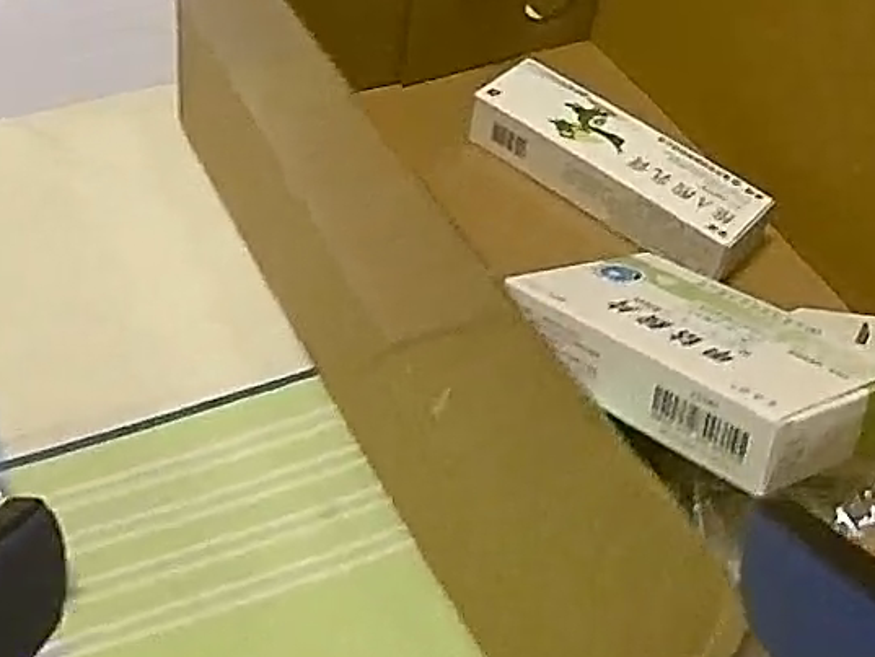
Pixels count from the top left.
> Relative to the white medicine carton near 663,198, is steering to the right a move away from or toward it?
toward
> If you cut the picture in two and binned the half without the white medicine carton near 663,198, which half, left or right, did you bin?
left
